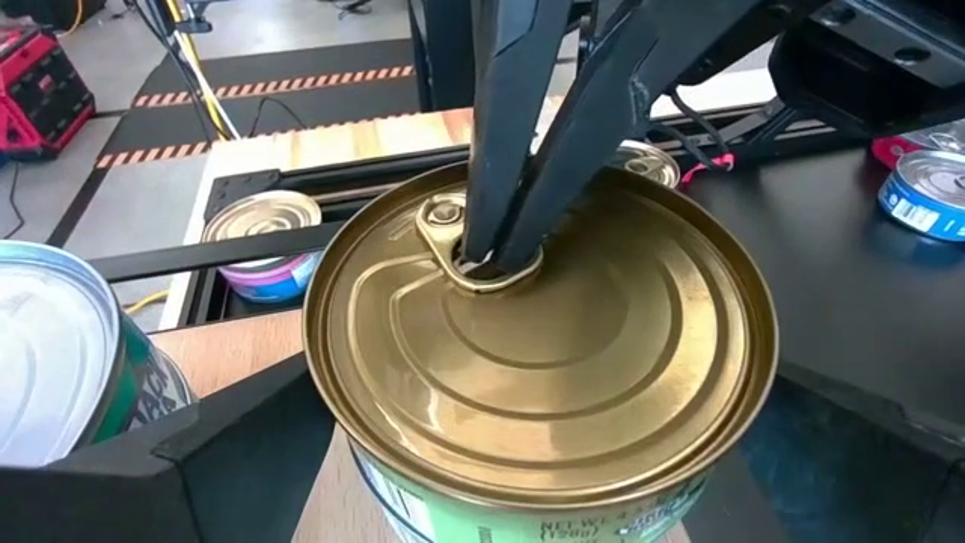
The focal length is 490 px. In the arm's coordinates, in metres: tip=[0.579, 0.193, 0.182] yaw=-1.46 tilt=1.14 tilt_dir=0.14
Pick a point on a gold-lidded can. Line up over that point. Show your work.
Gold-lidded can: at (545, 347)
Spot straight below the gripper: (531, 361)
Offset right in the picture ≈ 0.002 m
Offset up in the picture ≈ -0.006 m (as if seen from straight overhead; perspective puts the point's pixel above the landing spot)
Picture right, in the arm's axes = (cos(yaw), sin(yaw)) = (cos(-1.46), sin(-1.46)) = (0.111, -0.994)
Picture up, in the arm's axes = (-sin(yaw), cos(yaw)) = (0.994, 0.111)
Move = offset right × picture right + offset up × picture up = 0.002 × (0.111, -0.994) + (-0.006) × (0.994, 0.111) = (-0.006, -0.003) m
Target = tip + move = (0.579, 0.193) + (-0.006, -0.003) = (0.573, 0.190) m
Distance to move = √((-0.006)² + (-0.003)²) = 0.007 m
Lined up to begin with (within 0.02 m)? 0.007 < 0.02, so yes
